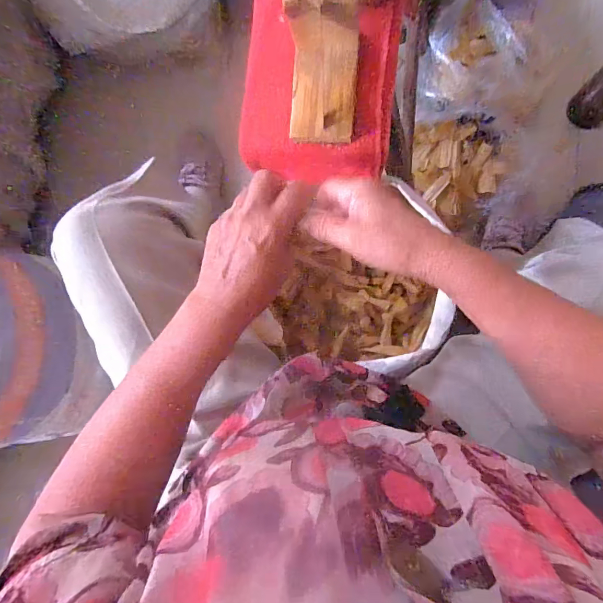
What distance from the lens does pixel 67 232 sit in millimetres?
427

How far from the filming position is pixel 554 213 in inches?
27.99

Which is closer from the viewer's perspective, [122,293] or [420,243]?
[420,243]

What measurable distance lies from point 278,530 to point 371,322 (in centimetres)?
45.4

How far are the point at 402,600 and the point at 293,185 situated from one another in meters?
0.301

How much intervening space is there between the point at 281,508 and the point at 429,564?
3.16 inches

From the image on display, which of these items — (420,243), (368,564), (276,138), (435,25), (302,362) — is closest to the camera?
(368,564)

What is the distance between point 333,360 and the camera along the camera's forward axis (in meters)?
0.499

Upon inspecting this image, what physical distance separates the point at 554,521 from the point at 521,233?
0.593 meters

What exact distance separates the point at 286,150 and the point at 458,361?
0.939 ft

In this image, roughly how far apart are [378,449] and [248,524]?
92 mm

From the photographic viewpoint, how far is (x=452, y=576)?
185 mm

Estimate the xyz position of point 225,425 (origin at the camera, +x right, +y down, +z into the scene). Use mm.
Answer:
(-79, 130, 443)

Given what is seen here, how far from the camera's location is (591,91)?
64.9cm

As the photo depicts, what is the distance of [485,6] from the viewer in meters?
0.648

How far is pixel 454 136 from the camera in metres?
0.711

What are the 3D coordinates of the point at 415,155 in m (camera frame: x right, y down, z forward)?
(0.208, -0.266, 0.724)

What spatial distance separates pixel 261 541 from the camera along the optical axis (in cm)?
21.9

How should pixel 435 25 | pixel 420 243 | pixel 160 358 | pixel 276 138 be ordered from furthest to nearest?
pixel 435 25 > pixel 276 138 > pixel 160 358 > pixel 420 243

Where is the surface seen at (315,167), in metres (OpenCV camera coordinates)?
(0.015, -0.138, 0.416)

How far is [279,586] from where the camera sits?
0.647 ft

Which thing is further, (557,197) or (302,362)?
(557,197)

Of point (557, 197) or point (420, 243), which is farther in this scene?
point (557, 197)
